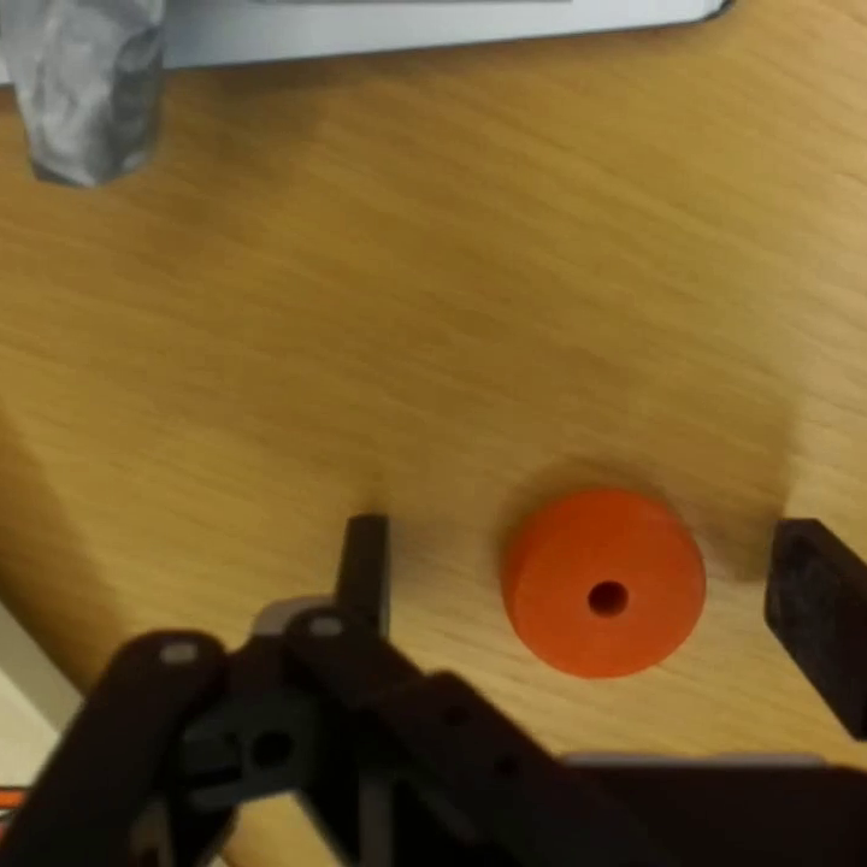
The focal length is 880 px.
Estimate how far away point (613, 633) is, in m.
0.168
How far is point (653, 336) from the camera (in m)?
0.156
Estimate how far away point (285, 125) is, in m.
0.140
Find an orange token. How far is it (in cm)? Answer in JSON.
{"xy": [601, 570], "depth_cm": 16.3}
